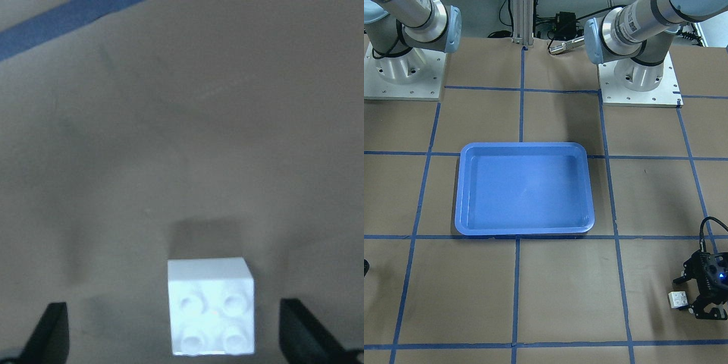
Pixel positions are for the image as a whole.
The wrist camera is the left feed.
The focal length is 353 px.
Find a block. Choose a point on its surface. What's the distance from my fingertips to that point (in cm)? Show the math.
Where the fingertips would meet: at (171, 308), depth ≈ 16.0 cm
Block: at (211, 305), depth ≈ 13.2 cm
Forward = object depth - fingertip depth = 13.2 - 16.0 = -2.8 cm
Right of the fingertips ≈ 1.3 cm
Down from the fingertips ≈ -1.1 cm
Total distance = √(forward² + right² + down²) = √((-2.8)² + 1.3² + (-1.1)²) = 3.3 cm
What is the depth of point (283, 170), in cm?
13.9
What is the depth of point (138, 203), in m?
0.145
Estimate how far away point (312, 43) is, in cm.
12.9
